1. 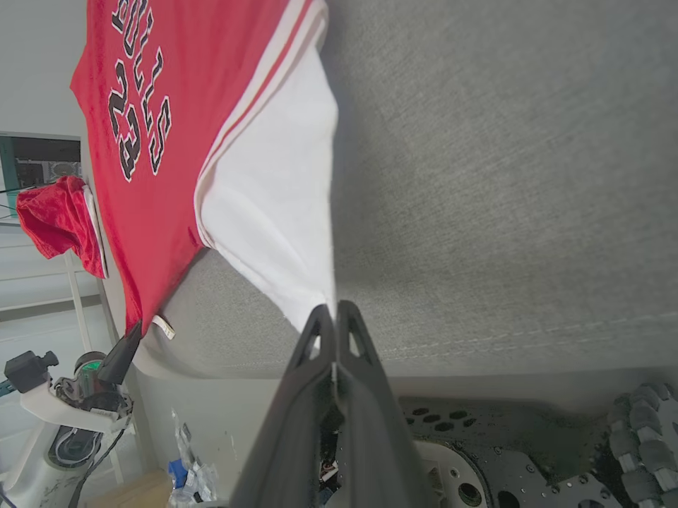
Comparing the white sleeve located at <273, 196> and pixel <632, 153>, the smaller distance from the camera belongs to pixel <632, 153>.
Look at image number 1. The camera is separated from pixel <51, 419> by 13.0 inches.
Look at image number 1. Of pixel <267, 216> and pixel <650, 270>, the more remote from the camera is pixel <267, 216>.
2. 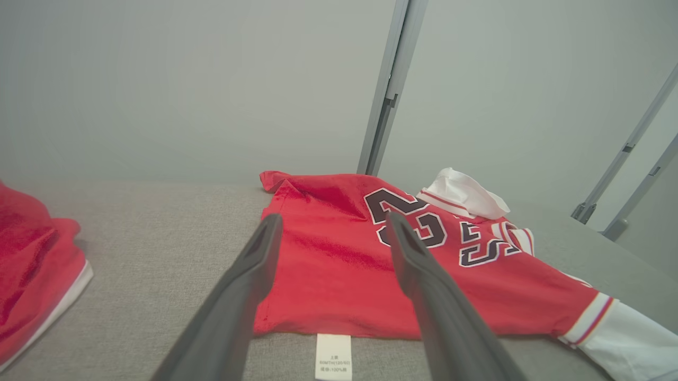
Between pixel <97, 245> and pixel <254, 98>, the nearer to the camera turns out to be pixel <97, 245>.
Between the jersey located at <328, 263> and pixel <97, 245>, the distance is 8.4 inches.
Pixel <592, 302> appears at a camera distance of 8.8 inches.
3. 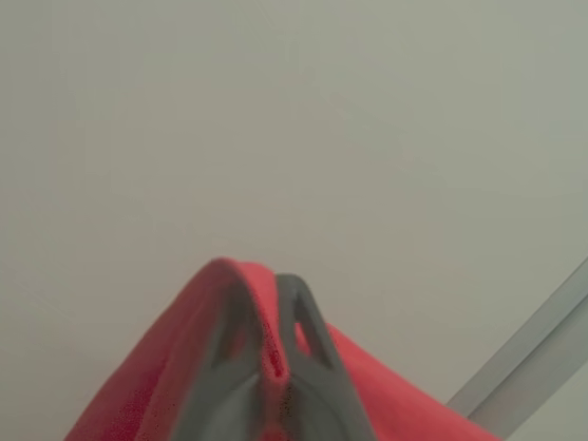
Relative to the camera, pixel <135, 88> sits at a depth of 10.8 inches.
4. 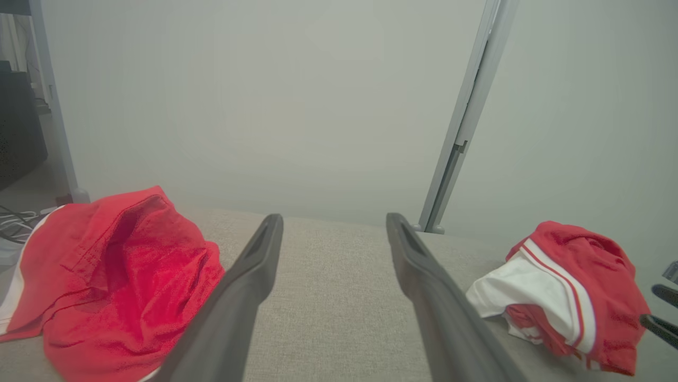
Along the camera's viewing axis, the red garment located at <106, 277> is 8.3 inches out.
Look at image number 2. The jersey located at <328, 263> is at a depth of 10.0 inches.
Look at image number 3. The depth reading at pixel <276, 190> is 12.3 inches.
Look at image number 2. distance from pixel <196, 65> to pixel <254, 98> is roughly 4.9 inches
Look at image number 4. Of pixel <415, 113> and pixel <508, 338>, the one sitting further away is pixel <415, 113>.
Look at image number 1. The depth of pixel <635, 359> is 3.7 inches.
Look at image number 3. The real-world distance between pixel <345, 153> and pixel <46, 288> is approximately 7.6 inches.
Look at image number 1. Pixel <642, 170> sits 3.6 inches from the camera.
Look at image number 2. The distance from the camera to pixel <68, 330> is 6.4 inches.
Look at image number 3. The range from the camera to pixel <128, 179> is 11.3 inches.
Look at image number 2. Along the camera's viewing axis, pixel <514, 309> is 9.5 inches out.
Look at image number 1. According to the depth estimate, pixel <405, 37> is 5.2 inches from the camera.
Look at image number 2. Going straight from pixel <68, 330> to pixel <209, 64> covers 20.6 inches.
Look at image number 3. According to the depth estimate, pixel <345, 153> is 12.4 inches from the camera.
